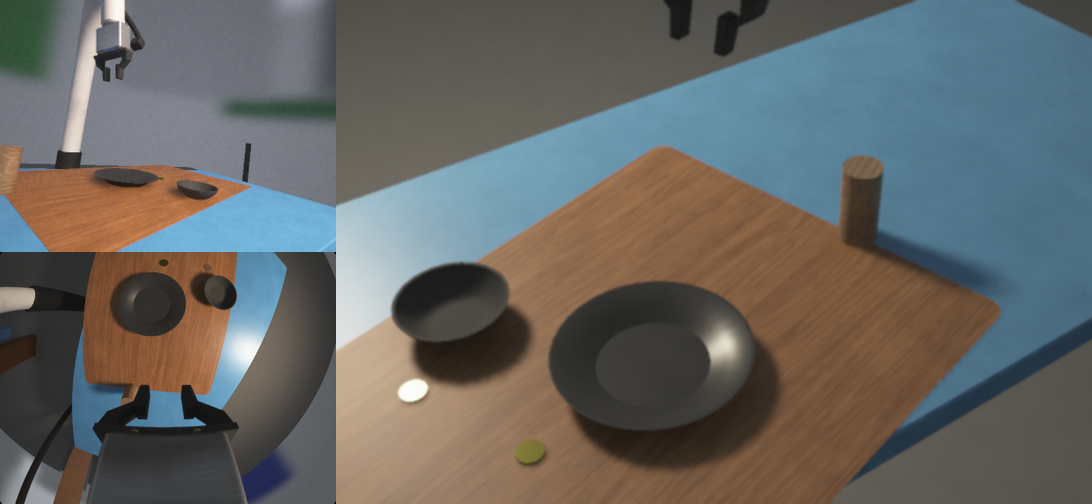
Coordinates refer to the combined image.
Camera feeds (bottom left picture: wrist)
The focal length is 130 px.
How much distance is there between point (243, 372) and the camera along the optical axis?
383 millimetres

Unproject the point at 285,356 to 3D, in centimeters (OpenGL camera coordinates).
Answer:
(165.3, 30.5, -126.7)

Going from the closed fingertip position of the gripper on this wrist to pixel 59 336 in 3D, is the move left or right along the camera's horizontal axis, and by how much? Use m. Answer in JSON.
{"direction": "left", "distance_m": 1.070}

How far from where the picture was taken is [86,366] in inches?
12.70

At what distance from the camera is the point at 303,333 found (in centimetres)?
113.9

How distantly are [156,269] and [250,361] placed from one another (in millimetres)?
392

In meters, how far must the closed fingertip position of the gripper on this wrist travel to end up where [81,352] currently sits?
0.316

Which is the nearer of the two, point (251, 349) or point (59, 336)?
point (251, 349)

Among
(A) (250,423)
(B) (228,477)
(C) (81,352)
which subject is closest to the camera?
(B) (228,477)

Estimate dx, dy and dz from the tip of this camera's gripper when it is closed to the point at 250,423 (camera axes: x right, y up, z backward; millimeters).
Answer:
(1344, -733, -1597)

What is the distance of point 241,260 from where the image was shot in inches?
8.96

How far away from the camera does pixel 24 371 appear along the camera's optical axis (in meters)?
0.970

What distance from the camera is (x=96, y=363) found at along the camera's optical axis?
323 millimetres

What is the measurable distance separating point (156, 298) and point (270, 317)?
0.378 meters

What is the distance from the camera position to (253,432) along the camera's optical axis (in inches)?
72.69

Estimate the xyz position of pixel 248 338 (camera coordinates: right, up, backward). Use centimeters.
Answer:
(24.8, 12.1, -33.6)

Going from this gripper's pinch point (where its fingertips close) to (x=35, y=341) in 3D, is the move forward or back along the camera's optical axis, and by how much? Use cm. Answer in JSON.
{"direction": "forward", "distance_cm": 73.5}

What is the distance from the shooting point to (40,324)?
32.17 inches

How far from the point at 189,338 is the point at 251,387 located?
147.9 centimetres

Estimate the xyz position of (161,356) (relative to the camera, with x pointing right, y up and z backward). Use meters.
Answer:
(-0.017, 0.057, -0.336)

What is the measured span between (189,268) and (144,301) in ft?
0.479

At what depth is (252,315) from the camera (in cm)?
30.5

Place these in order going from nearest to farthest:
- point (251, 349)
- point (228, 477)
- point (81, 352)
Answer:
point (228, 477)
point (81, 352)
point (251, 349)

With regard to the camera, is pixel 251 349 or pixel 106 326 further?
pixel 251 349

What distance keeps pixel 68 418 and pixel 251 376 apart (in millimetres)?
2413

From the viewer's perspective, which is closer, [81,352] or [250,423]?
[81,352]

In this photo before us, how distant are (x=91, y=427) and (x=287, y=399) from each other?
2809 mm
